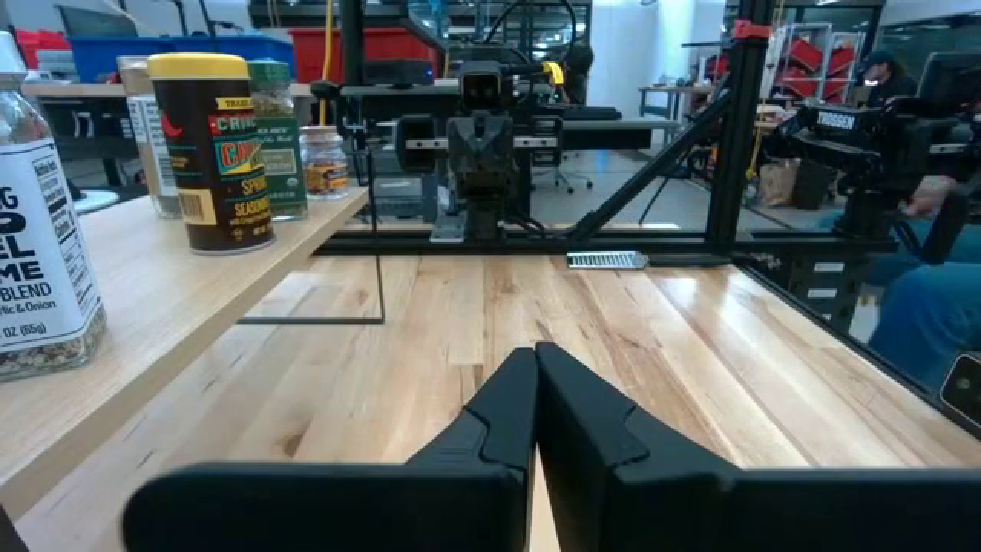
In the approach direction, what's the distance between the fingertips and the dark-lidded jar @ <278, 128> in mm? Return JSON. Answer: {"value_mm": 273}
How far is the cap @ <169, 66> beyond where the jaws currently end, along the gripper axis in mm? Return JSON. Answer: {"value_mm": 188}
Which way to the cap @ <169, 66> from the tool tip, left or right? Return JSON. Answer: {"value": "left"}
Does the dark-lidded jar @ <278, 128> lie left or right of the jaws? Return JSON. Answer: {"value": "left"}
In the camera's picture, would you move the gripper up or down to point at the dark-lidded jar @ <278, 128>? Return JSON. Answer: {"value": "up"}
